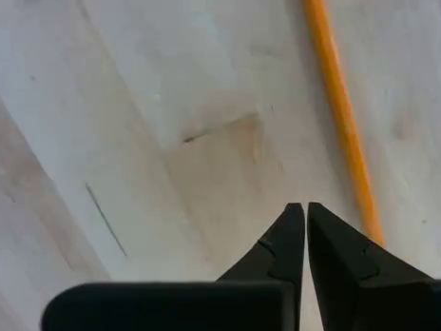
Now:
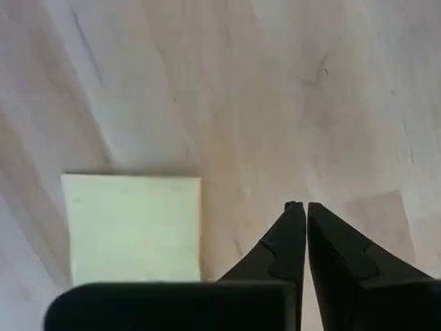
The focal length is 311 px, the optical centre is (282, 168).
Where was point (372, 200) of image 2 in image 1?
hidden
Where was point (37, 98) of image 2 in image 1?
[48, 279]
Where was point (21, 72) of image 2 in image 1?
[28, 256]
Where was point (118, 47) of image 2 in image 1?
[142, 216]
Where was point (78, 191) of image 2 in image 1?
out of view
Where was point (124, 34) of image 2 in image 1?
[148, 204]
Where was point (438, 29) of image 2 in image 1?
out of view
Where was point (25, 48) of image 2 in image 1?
[33, 230]
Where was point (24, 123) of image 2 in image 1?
[32, 308]
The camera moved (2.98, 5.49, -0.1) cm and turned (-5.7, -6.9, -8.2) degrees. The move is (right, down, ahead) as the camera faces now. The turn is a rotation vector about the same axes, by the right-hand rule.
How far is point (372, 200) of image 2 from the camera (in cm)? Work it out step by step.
Match in image 1: hidden, so can't triangulate
Depth by eye ≈ 15.2 cm
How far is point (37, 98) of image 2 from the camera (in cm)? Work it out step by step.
Match in image 1: (48, 279)
Lens distortion: small
Without the rotation = (48, 279) rotated by (5.7, 6.9, 8.2) degrees = (97, 210)
Shift in y = 210 - 98 = 112 px
Pixels from centre = 210 - 168 = 42 px
Depth = (focal length * move down - pixels from centre * move ahead) / shift = (311 * 5.49 - 42 * (-0.1)) / 112 = (1707.39 - (-4.2)) / 112 = 1711.59 / 112 = 15.3 cm
